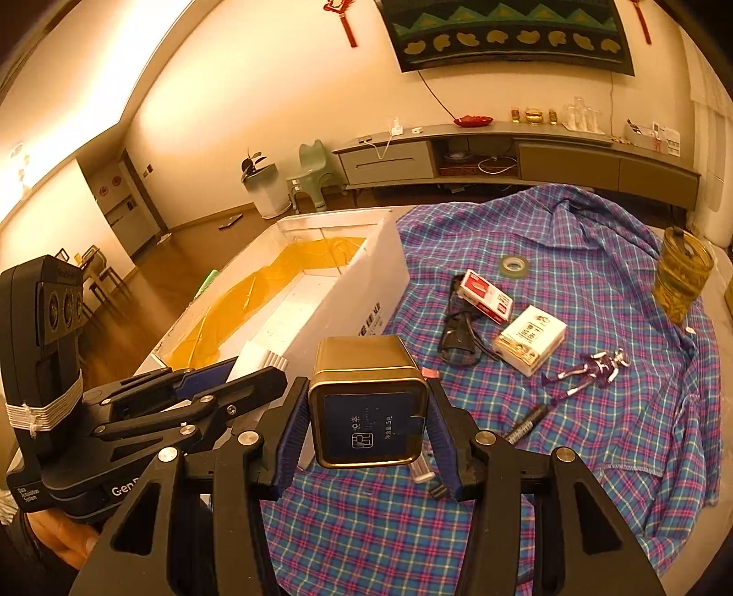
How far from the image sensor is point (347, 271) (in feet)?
0.896

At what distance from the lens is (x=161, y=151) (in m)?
2.758

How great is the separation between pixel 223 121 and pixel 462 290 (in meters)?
2.992

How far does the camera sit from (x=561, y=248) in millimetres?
361

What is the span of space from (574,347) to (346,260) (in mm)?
356

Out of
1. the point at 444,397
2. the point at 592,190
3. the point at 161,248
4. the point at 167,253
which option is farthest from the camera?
the point at 161,248

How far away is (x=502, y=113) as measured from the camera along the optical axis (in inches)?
48.86

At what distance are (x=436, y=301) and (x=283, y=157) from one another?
2.409m

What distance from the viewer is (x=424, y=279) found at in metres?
0.412

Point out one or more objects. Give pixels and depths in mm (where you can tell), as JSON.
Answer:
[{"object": "yellow glass jar", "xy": [683, 275]}, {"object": "red card pack", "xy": [488, 294], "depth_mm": 316}, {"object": "marker", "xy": [527, 424], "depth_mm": 210}, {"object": "tape roll", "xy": [514, 264], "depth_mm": 383}, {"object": "square gold tin", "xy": [369, 404], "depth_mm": 102}, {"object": "white box", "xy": [532, 337], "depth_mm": 258}]

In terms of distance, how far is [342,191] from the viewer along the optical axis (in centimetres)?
216.7

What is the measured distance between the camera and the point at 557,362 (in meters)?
0.251

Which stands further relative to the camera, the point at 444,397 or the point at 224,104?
the point at 224,104

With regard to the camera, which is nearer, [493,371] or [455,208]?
[493,371]

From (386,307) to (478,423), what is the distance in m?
0.185

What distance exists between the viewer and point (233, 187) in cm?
275.8

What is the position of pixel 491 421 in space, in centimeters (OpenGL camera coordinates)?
(12.0, -10.6, -23.6)

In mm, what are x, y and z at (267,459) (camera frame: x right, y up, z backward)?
(-27, -41, -67)
